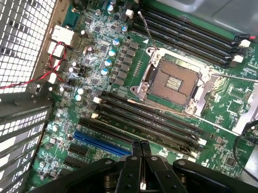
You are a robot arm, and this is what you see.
[request] Q: distance between the motherboard at 101,53 and the point at 249,32? I need it in meters.
[reply] ~0.189 metres
[request] Give me the depth of the point at 32,169. I need it in meters.
[reply] ~0.231 metres
[request] Is the bare processor socket at 173,82 or the point at 195,172 the nearer one?
[reply] the point at 195,172
[request] How far off is the motherboard at 101,53 from whoever took this picture? I need it in meters.
[reply] ~0.214 metres
[request] Looking at this photo, what's the depth of the point at 136,107? I need it in meters.
[reply] ~0.214 metres
[request] How far is the bare processor socket at 173,82 to the point at 121,57? I need it in meters.
[reply] ~0.078 metres
